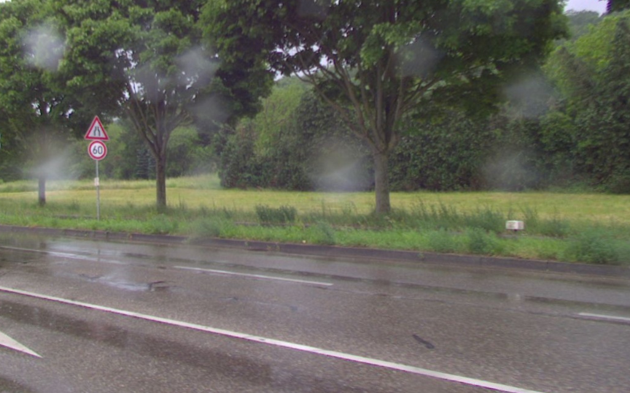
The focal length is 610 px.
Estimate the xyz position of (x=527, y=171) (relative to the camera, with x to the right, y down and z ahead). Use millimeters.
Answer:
(14198, -1741, 45428)

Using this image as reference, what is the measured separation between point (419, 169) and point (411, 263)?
37862 mm

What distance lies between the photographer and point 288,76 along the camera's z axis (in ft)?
61.1

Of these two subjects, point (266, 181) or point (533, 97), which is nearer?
point (533, 97)

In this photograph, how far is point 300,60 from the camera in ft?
66.8

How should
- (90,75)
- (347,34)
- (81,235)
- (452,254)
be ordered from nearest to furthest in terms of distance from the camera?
(452,254)
(347,34)
(81,235)
(90,75)

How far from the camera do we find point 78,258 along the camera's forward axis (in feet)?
57.5

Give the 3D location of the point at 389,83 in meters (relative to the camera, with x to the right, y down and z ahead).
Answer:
(1.98, -3.04, 17.47)

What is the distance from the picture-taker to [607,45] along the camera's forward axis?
4416 cm

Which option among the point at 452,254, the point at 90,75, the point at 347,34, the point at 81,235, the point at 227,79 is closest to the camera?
the point at 452,254

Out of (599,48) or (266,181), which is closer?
(599,48)

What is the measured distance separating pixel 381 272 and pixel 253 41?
369 inches

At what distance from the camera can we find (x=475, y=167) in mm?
47020

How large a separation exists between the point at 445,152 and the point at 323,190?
10.7 m

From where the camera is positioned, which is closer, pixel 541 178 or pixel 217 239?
pixel 217 239

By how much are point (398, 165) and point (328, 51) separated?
101 feet

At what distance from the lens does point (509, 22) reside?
1487 cm

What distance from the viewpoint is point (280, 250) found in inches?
523

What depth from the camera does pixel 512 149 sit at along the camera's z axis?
46004mm

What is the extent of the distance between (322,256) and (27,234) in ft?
35.5

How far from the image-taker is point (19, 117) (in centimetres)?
2699

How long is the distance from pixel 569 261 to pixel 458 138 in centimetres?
3893

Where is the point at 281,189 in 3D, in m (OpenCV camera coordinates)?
(-3.17, -0.63, 56.78)
